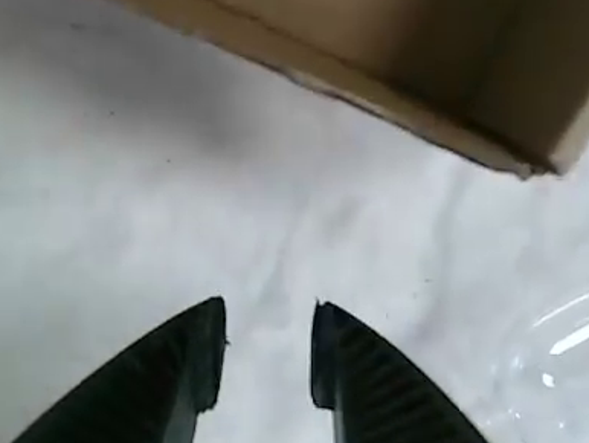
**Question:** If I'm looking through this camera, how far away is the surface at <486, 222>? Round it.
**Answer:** The depth is 16 centimeters.

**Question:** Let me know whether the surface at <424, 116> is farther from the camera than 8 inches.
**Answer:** no

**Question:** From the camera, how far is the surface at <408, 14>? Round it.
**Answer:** That's 15 centimeters.

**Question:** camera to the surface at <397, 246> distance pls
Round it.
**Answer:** Somewhere near 16 centimeters.

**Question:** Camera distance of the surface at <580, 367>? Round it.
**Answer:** It's roughly 17 centimeters from the lens.

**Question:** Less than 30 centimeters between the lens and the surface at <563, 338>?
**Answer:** yes

